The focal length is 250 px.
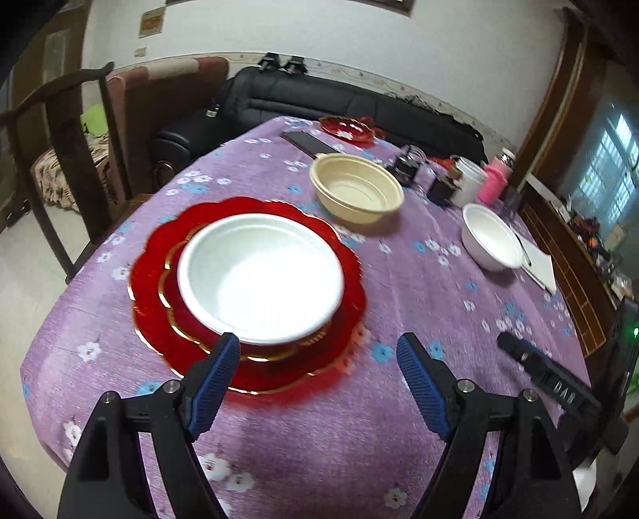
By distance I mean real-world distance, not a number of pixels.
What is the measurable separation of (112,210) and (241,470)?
880 millimetres

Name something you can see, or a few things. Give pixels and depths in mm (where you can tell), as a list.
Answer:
- red dish (348,128): 656 mm
- cream bowl (358,192): 403 mm
- wooden chair (68,160)
- small gold-rimmed red plate (176,296)
- table (360,419): 172 mm
- white bowl (260,276): 210 mm

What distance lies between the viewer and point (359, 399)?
18.5 cm

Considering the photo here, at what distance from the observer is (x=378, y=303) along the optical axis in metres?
0.26

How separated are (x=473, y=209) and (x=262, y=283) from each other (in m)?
0.41

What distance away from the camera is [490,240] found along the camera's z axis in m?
0.40

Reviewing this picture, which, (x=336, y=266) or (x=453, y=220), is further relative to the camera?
(x=453, y=220)

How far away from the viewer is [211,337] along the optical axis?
169 millimetres

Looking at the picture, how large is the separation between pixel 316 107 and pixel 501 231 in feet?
4.30

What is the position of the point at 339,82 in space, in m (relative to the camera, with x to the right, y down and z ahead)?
(0.134, -1.229, 1.272)

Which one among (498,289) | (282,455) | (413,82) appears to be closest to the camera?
(282,455)

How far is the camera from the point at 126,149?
2.705ft

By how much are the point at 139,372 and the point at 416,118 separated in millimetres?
1686

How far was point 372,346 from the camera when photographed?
22.5 cm

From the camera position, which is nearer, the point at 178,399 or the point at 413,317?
the point at 178,399

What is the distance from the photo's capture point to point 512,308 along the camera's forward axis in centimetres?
32.0

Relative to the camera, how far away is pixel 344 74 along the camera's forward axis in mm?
1281

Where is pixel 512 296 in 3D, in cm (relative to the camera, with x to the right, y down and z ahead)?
(34.9, 5.0, 33.9)
